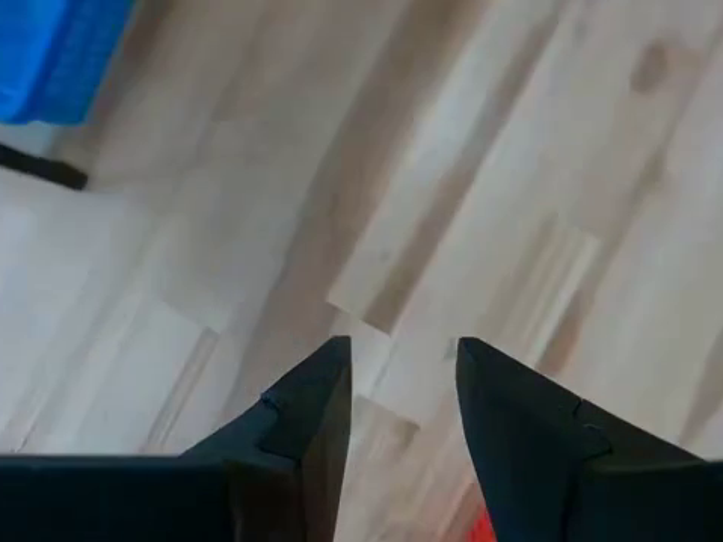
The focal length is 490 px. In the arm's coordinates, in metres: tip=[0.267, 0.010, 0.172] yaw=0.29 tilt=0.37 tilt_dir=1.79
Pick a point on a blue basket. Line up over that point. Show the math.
Blue basket: at (8, 58)
Spot straight below the gripper: (377, 315)
Offset right in the picture ≈ -0.186 m
Offset up in the picture ≈ 0.131 m
Picture right, in the arm's axes = (cos(yaw), sin(yaw)) = (cos(0.29), sin(0.29)) = (0.958, 0.286)
Picture up, in the arm's axes = (-sin(yaw), cos(yaw)) = (-0.286, 0.958)
Move = offset right * picture right + offset up * picture up = -0.186 * (0.958, 0.286) + 0.131 * (-0.286, 0.958) = (-0.216, 0.072) m
New position = tip + move = (0.267, 0.010) + (-0.216, 0.072) = (0.051, 0.082) m
Distance to move = sqrt((-0.216)^2 + 0.072^2) = 0.228 m
Lined up before the move (within 0.02 m)? 0.228 >= 0.02, so no
